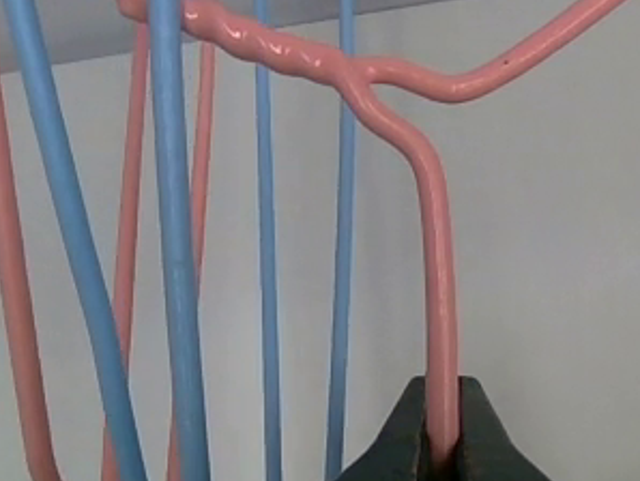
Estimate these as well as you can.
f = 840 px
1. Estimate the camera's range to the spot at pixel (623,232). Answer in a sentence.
The image puts the spot at pixel (623,232) at a depth of 0.51 meters.
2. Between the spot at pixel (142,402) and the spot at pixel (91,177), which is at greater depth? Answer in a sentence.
Between the spot at pixel (142,402) and the spot at pixel (91,177), the more distant from the lens is the spot at pixel (91,177).
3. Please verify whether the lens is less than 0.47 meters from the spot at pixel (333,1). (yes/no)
no
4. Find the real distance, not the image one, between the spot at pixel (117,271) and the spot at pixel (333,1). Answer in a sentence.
In the real scene, the spot at pixel (117,271) and the spot at pixel (333,1) are separated by 0.26 meters, point to point.
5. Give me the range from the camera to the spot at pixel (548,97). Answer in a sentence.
From the lens, the spot at pixel (548,97) is about 0.57 meters away.
